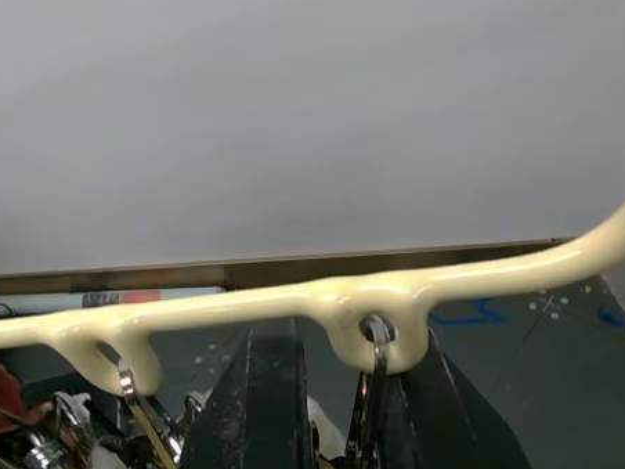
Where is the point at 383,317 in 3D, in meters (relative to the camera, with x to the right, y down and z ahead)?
(0.010, 0.011, 0.075)

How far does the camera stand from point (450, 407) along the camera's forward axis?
2.73 inches

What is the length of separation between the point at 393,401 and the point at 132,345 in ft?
0.125

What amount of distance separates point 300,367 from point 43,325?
0.039 meters

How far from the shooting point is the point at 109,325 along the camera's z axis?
7.7 centimetres

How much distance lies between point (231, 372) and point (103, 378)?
0.021 meters

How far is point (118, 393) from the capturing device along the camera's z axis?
0.084 meters

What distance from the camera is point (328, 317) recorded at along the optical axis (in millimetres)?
74

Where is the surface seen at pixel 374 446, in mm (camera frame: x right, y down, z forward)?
(9, 31, 78)

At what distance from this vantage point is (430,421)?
0.221ft

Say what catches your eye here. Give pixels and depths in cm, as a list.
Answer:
- metal clip (365, 440): 7.9 cm

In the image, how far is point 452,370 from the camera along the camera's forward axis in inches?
2.97

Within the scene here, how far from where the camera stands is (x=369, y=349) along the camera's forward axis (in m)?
0.075

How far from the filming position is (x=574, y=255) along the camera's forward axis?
7.6 centimetres
